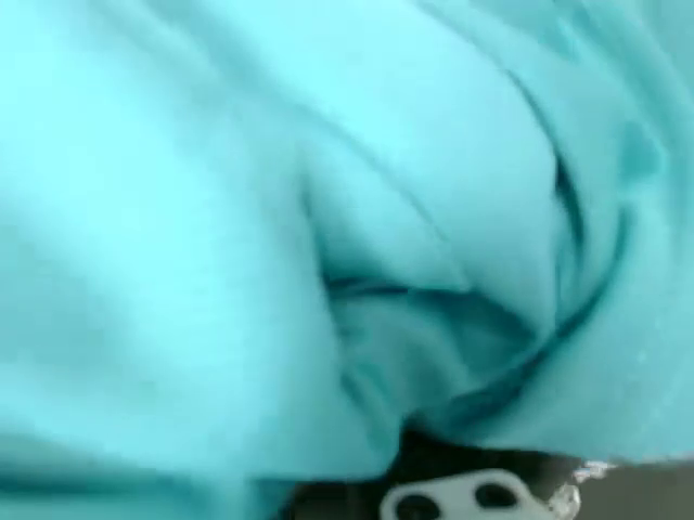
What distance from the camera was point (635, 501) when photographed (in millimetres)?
138
